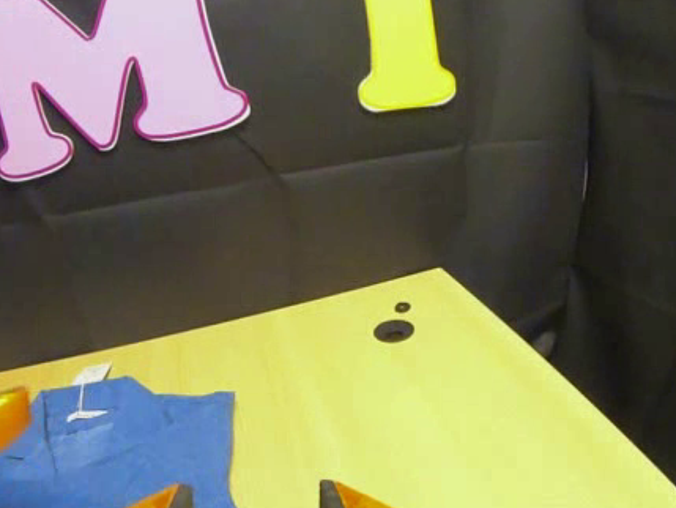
Q: How much more remote from the camera is point (495, 242) than point (284, 2)?
A: Close to 11.0in.
Q: Find the distance between point (382, 51) and the camera.
A: Around 26.8in.
Q: Given 20in, is point (498, 243) nearer the camera than that?
A: Nope
Q: Q: distance between point (519, 417) and point (137, 239)?
A: 22.3in or so.
Q: how far between point (498, 243) and point (423, 369)
A: Around 15.8in.
Q: What's the depth of point (423, 369) in this frame?
A: 23.1in.
Q: Let me know the depth of point (137, 239).
A: It's 27.1in away.
Q: How far into the scene is point (519, 417), counting from the camera?
A: Approximately 18.6in.
